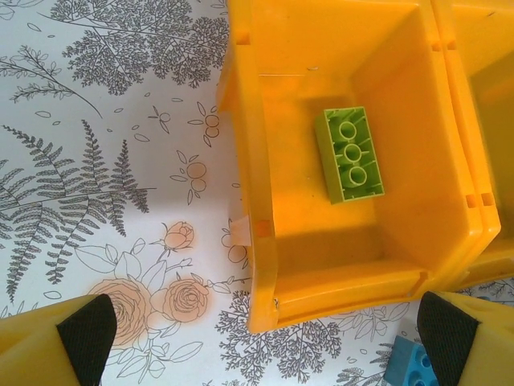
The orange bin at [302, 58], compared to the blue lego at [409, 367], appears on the left side in the image.
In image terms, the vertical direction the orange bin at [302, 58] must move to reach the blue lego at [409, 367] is down.
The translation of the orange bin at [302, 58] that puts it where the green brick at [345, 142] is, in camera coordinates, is 3.1 centimetres to the right, 5.5 centimetres down and 0.7 centimetres forward.
